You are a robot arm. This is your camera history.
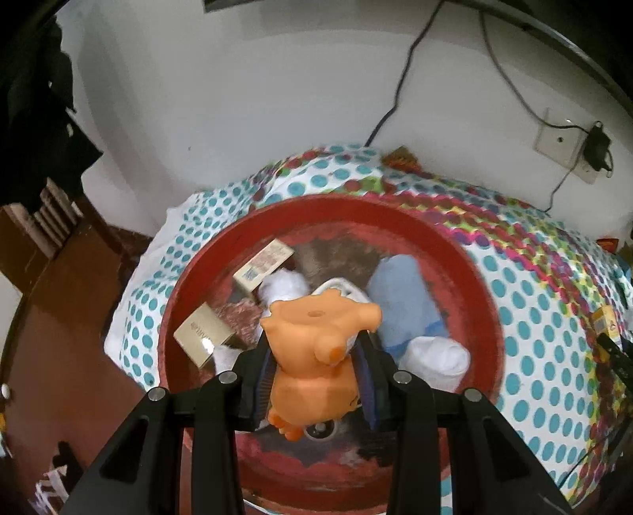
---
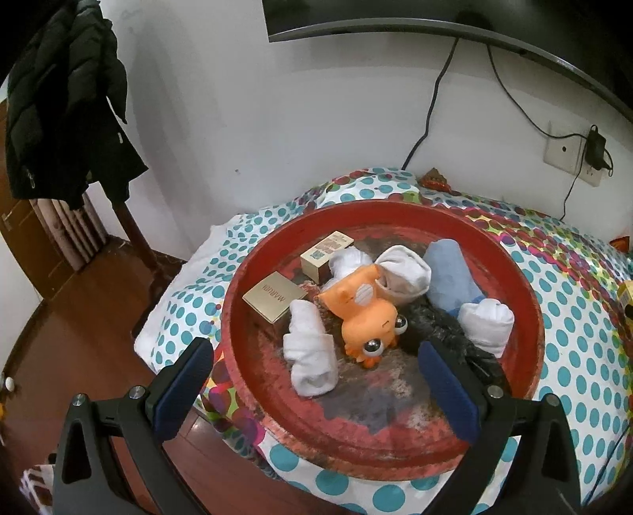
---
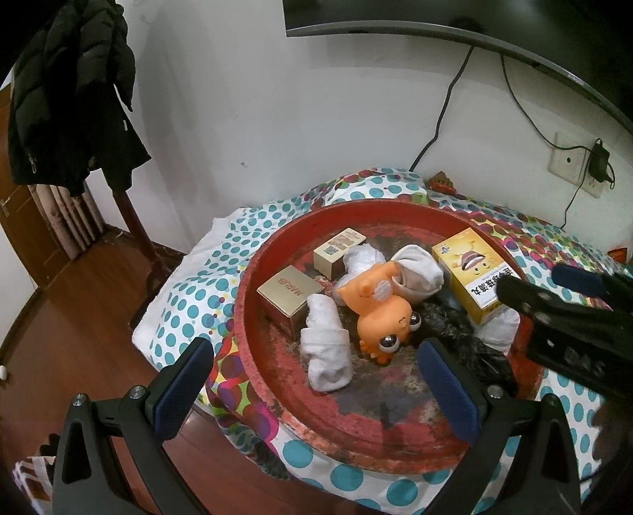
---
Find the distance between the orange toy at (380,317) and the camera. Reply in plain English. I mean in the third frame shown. It's 7.3 inches away.
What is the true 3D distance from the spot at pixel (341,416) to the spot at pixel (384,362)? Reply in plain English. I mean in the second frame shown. Around 2.4 inches, point to point.
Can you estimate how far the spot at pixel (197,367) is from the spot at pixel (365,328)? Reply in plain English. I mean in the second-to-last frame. I'd say 5.1 inches.
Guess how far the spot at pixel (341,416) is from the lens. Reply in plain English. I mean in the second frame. Close to 6.7 inches.
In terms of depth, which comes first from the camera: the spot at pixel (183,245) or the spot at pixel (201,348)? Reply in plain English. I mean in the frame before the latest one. The spot at pixel (201,348).
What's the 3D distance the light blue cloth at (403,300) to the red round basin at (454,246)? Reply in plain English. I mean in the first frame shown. My estimate is 3.7 inches.
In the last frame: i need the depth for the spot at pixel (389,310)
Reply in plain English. About 7.3 inches from the camera.
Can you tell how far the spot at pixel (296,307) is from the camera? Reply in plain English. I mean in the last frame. Roughly 7.8 inches.
